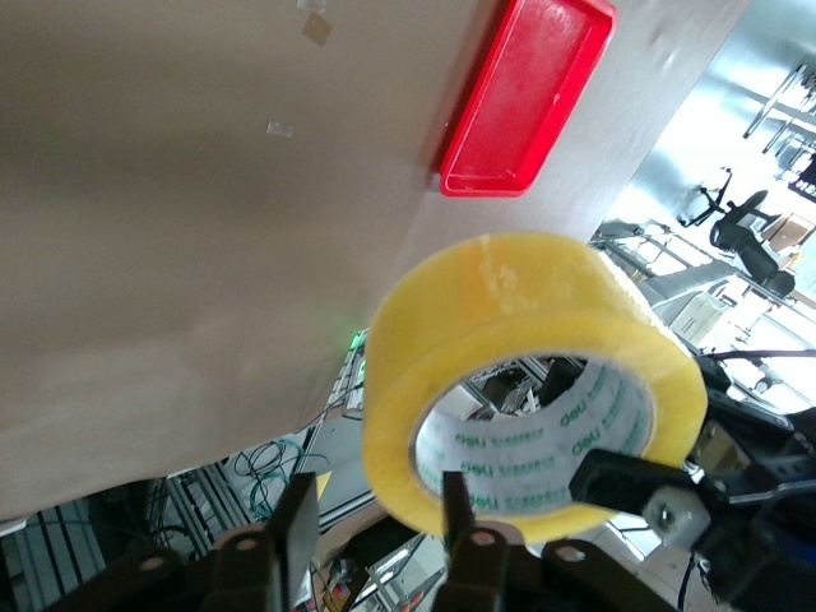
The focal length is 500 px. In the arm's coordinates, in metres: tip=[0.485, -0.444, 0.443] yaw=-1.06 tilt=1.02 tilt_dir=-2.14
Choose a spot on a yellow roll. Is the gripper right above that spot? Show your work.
Yellow roll: pixel (491, 300)
Spot straight below the gripper: (32, 24)
Gap right in the image ≈ 0.072 m
Gap up in the image ≈ 0.024 m (measured parallel to the ground, though from here the point appears below the landing spot)
Image right, in the arm's axes = (cos(yaw), sin(yaw)) = (cos(-1.06), sin(-1.06)) = (0.489, -0.872)
Image up, in the arm's axes = (-sin(yaw), cos(yaw)) = (0.872, 0.489)
Move = gap right * image right + gap up * image up = 0.072 * (0.489, -0.872) + 0.024 * (0.872, 0.489) = (0.056, -0.051) m
New position = tip + move = (0.485, -0.444) + (0.056, -0.051) = (0.541, -0.495) m
Length of the move = sqrt(0.056^2 + (-0.051)^2) = 0.076 m
Lined up (within 0.02 m)? 0.076 >= 0.02, so no
